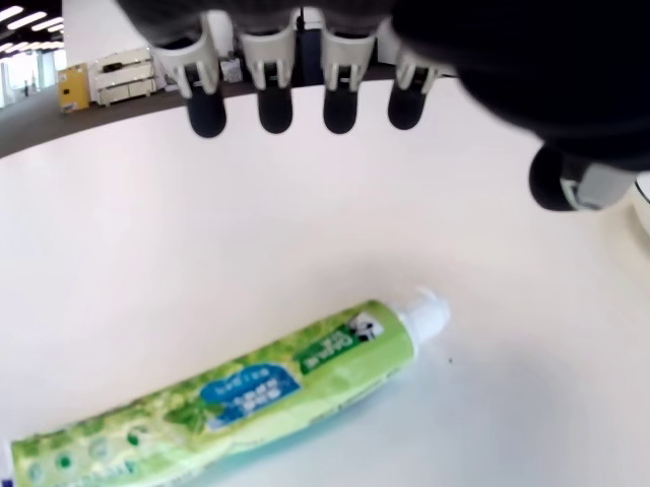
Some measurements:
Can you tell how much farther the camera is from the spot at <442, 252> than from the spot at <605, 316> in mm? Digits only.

52

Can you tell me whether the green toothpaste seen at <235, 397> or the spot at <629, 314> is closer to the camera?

green toothpaste seen at <235, 397>

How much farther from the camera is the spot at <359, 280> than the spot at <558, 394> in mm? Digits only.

64

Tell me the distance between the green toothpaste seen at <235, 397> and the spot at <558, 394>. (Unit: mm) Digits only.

110

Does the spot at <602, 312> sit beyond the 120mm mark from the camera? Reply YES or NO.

YES.

